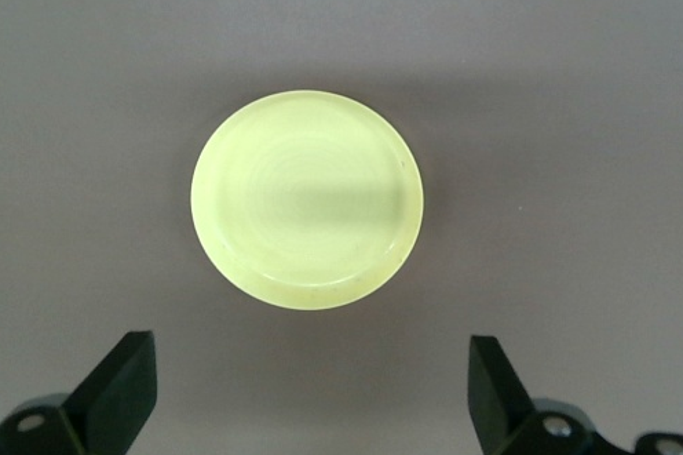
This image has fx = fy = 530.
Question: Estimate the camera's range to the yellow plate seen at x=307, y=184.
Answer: The depth is 17.2 inches.

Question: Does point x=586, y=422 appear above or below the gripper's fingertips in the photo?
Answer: In the photo, point x=586, y=422 is below the gripper's fingertips.

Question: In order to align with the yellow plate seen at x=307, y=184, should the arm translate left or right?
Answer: Left for the yellow plate seen at x=307, y=184.

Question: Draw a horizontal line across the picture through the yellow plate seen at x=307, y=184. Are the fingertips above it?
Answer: No.

